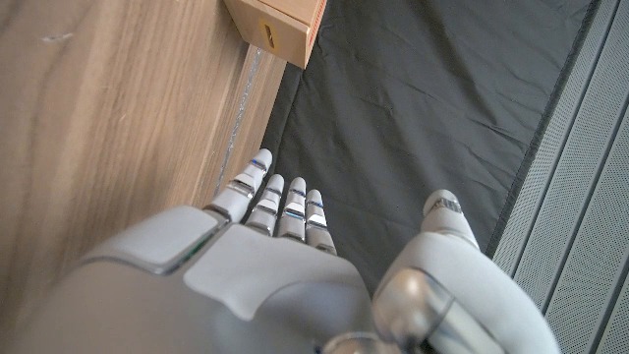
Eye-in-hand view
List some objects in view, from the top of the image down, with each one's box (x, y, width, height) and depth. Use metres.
brown cardboard box: [224, 0, 102, 68], 0.221 m
black fabric sheet: [262, 0, 327, 291], 0.671 m
grey perforated metal panel: [493, 0, 125, 275], 1.396 m

